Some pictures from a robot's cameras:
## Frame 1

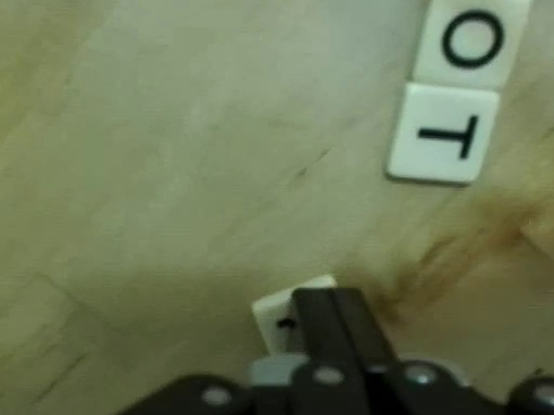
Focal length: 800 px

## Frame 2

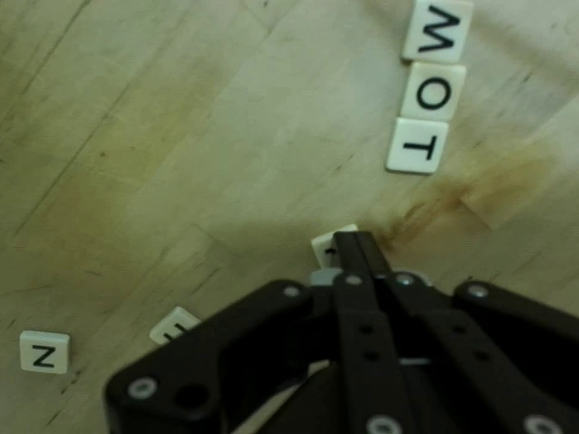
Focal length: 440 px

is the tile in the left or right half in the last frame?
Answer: right
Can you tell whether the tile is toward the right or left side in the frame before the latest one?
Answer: right
